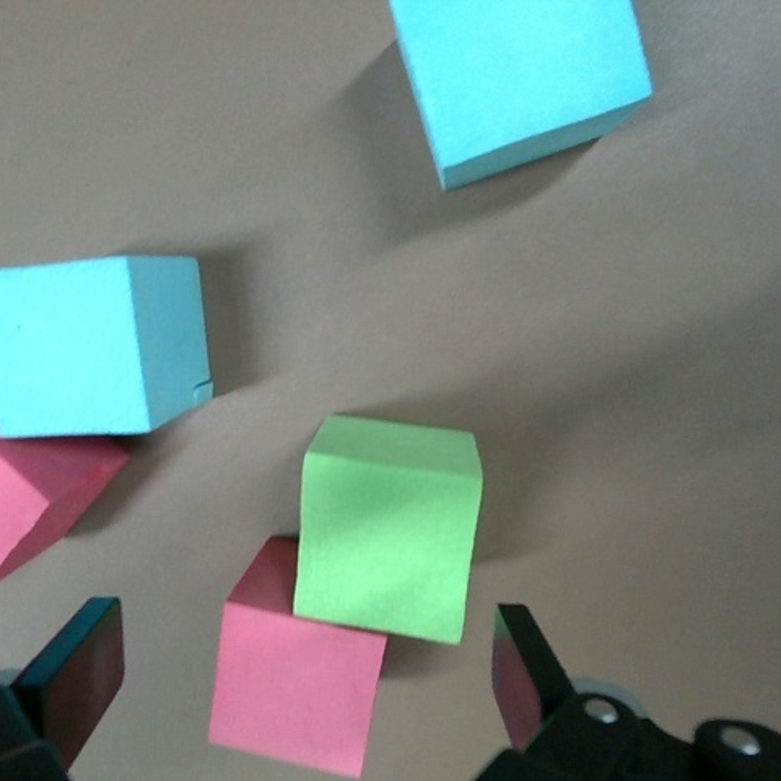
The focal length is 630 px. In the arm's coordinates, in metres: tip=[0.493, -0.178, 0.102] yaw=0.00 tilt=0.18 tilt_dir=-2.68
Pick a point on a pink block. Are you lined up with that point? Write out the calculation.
Pink block: pixel (298, 679)
Going straight down, the gripper lands at: (342, 554)
Offset right in the image ≈ -0.017 m
Offset up in the image ≈ -0.050 m
Image right, in the arm's axes = (cos(yaw), sin(yaw)) = (cos(0.00), sin(0.00)) = (1.000, 0.000)
Image up, in the arm's axes = (-sin(yaw), cos(yaw)) = (0.000, 1.000)
Move = offset right × image right + offset up × image up = -0.017 × (1.000, 0.000) + (-0.050) × (0.000, 1.000) = (-0.017, -0.050) m
Goal = tip + move = (0.493, -0.178) + (-0.017, -0.050) = (0.476, -0.228) m
Length of the move = √((-0.017)² + (-0.050)²) = 0.053 m
Lined up (within 0.02 m)? 0.053 ≥ 0.02, so no
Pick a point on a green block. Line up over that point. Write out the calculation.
Green block: pixel (392, 488)
Going straight down, the gripper lands at: (342, 554)
Offset right in the image ≈ 0.017 m
Offset up in the image ≈ 0.024 m
Image right, in the arm's axes = (cos(yaw), sin(yaw)) = (cos(0.00), sin(0.00)) = (1.000, 0.000)
Image up, in the arm's axes = (-sin(yaw), cos(yaw)) = (0.000, 1.000)
Move = offset right × image right + offset up × image up = 0.017 × (1.000, 0.000) + 0.024 × (0.000, 1.000) = (0.017, 0.024) m
Goal = tip + move = (0.493, -0.178) + (0.017, 0.024) = (0.510, -0.154) m
Length of the move = √(0.017² + 0.024²) = 0.029 m
Lined up before moving (within 0.02 m)? 0.029 ≥ 0.02, so no
